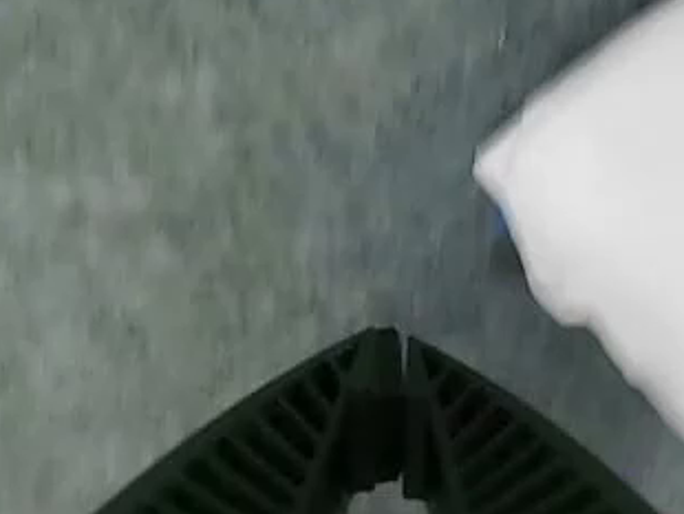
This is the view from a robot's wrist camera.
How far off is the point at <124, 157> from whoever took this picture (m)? 0.28 m
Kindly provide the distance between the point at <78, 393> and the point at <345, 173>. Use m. 0.10 m
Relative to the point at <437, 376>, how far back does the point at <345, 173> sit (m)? 0.14 m
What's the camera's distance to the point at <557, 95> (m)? 0.23 m
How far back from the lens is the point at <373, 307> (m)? 0.28 m
